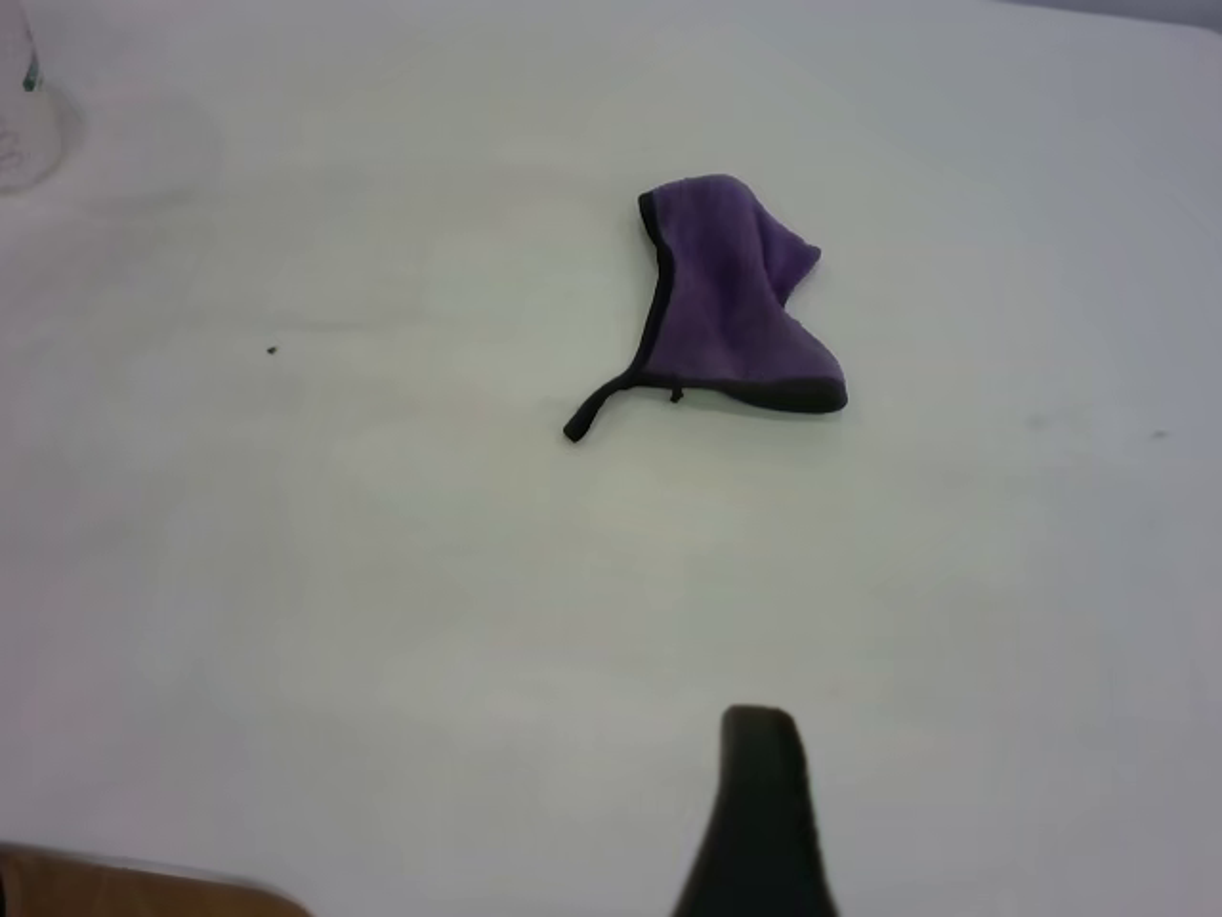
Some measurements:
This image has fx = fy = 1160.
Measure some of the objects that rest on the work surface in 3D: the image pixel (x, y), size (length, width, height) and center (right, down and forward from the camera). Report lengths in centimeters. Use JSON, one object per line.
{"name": "purple cloth", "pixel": [718, 319], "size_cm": [13.3, 12.7, 2.8], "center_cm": [4.4, -7.9, 57.7]}

